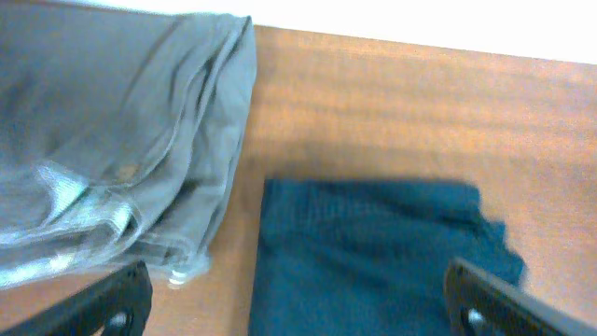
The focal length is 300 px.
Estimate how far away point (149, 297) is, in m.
0.096
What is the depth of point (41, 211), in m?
0.248
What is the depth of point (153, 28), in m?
0.310
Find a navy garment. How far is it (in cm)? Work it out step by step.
Location: (361, 239)
Opposite edges: (257, 257), (521, 259)
Apparent size = √((521 − 257)² + (259 − 257)²) = 264 px
Physical size ≈ 25.8 cm
Distance from the camera = focal length × physical size ÷ apparent size = 300 × 25.8 ÷ 264 = 29.3 cm
